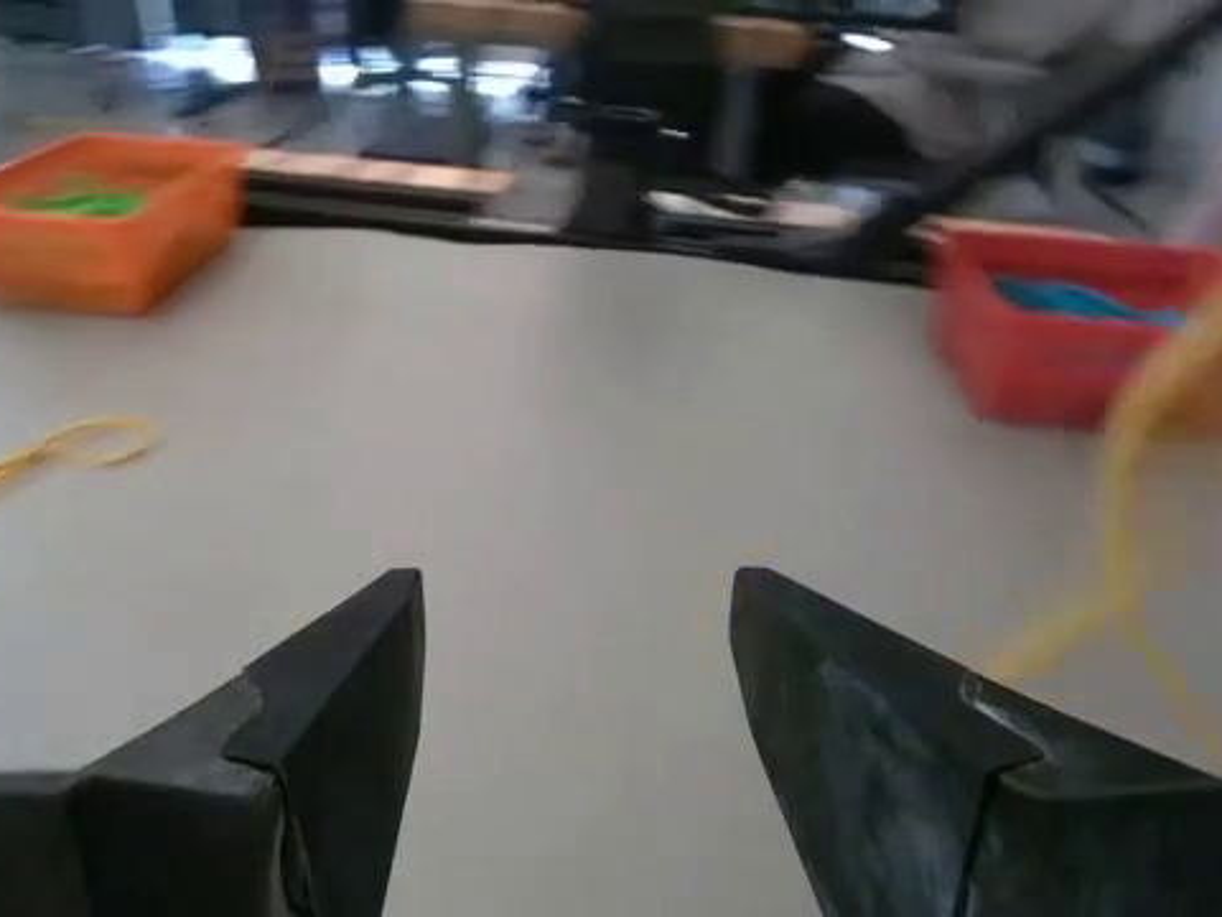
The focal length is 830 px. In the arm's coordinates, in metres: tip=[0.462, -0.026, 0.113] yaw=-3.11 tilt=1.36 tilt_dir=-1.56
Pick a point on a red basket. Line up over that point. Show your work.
Red basket: at (1039, 365)
Where the gripper would land: below the image
Error right in the image ~ 0.229 m
Error up in the image ~ 0.241 m
Image right, in the arm's axes = (cos(yaw), sin(yaw)) = (cos(-3.11), sin(-3.11)) = (-1.000, -0.032)
Image up, in the arm's axes = (-sin(yaw), cos(yaw)) = (0.032, -1.000)
Move = error right * image right + error up * image up = 0.229 * (-1.000, -0.032) + 0.241 * (0.032, -1.000) = (-0.221, -0.248) m
New position = tip + move = (0.462, -0.026) + (-0.221, -0.248) = (0.241, -0.274) m
Length of the move = sqrt((-0.221)**2 + (-0.248)**2) = 0.332 m
Lined up before moving (within 0.02 m)? 0.332 >= 0.02, so no
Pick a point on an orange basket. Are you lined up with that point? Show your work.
Orange basket: at (72, 263)
Where the gripper would land: below the image
Error right in the image ~ -0.223 m
Error up in the image ~ 0.323 m
Image right, in the arm's axes = (cos(yaw), sin(yaw)) = (cos(-3.11), sin(-3.11)) = (-1.000, -0.032)
Image up, in the arm's axes = (-sin(yaw), cos(yaw)) = (0.032, -1.000)
Move = error right * image right + error up * image up = -0.223 * (-1.000, -0.032) + 0.323 * (0.032, -1.000) = (0.233, -0.316) m
New position = tip + move = (0.462, -0.026) + (0.233, -0.316) = (0.695, -0.342) m
Length of the move = sqrt(0.233**2 + (-0.316)**2) = 0.393 m
Lined up (within 0.02 m)? 0.393 >= 0.02, so no
